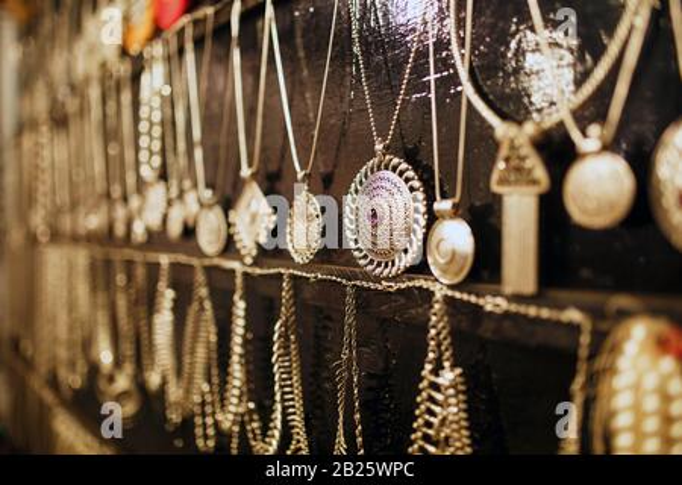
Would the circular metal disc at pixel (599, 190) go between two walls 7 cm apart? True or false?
true
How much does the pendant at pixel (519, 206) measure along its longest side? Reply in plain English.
Approximately 9.4 cm.
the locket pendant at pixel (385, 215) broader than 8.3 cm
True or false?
false
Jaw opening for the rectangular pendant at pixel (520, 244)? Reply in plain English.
Best guess: 1.9 cm.
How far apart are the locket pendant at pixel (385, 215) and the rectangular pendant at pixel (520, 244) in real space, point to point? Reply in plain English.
Estimated: 12.7 cm.
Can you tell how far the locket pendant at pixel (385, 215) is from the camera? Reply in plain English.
69.6 cm or so.
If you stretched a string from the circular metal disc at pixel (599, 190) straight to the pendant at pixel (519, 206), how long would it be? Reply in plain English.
Approximately 6.0 cm.
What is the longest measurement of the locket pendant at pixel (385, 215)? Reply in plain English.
7.9 cm.
